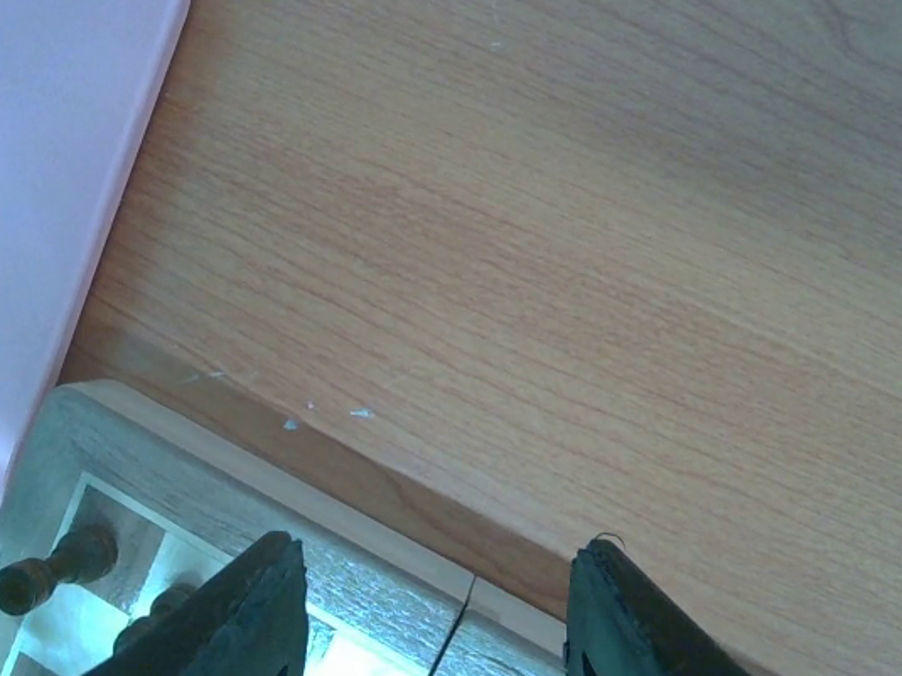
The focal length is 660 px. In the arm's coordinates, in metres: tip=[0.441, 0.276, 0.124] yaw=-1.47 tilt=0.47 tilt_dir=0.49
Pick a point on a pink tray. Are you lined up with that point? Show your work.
Pink tray: at (36, 44)
Where the gripper would land: (512, 444)
Offset right in the picture: about -0.163 m
Offset up in the picture: about 0.131 m
Picture right, in the arm's axes = (cos(yaw), sin(yaw)) = (cos(-1.47), sin(-1.47)) = (0.101, -0.995)
Picture up, in the arm's axes = (-sin(yaw), cos(yaw)) = (0.995, 0.101)
Move = offset right * picture right + offset up * picture up = -0.163 * (0.101, -0.995) + 0.131 * (0.995, 0.101) = (0.114, 0.175) m
New position = tip + move = (0.441, 0.276) + (0.114, 0.175) = (0.555, 0.451) m
Distance to move = sqrt(0.114^2 + 0.175^2) = 0.209 m
Lined up (within 0.02 m)? 0.209 >= 0.02, so no
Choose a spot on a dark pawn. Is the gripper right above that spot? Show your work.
Dark pawn: at (85, 555)
Where the gripper would land: (512, 444)
Offset right in the picture: about -0.121 m
Offset up in the picture: about -0.032 m
Picture right, in the arm's axes = (cos(yaw), sin(yaw)) = (cos(-1.47), sin(-1.47)) = (0.101, -0.995)
Picture up, in the arm's axes = (-sin(yaw), cos(yaw)) = (0.995, 0.101)
Move = offset right * picture right + offset up * picture up = -0.121 * (0.101, -0.995) + (-0.032) * (0.995, 0.101) = (-0.044, 0.117) m
New position = tip + move = (0.441, 0.276) + (-0.044, 0.117) = (0.397, 0.393) m
Distance to move = sqrt((-0.044)^2 + 0.117^2) = 0.125 m
Lined up (within 0.02 m)? 0.125 >= 0.02, so no
